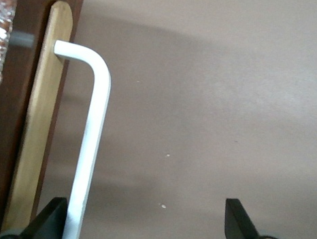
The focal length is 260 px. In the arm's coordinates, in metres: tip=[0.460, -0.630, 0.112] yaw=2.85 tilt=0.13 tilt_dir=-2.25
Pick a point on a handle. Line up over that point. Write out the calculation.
Handle: pixel (91, 137)
Spot straight below the gripper: (149, 174)
Error right in the image ≈ -0.025 m
Error up in the image ≈ 0.050 m
Image right, in the arm's axes = (cos(yaw), sin(yaw)) = (cos(2.85), sin(2.85)) = (-0.958, 0.287)
Image up, in the arm's axes = (-sin(yaw), cos(yaw)) = (-0.287, -0.958)
Move = error right × image right + error up × image up = -0.025 × (-0.958, 0.287) + 0.050 × (-0.287, -0.958) = (0.010, -0.055) m
Target = tip + move = (0.460, -0.630) + (0.010, -0.055) = (0.470, -0.685) m
Distance to move = √(0.010² + (-0.055)²) = 0.056 m
Already lined up (within 0.02 m)? 0.056 ≥ 0.02, so no
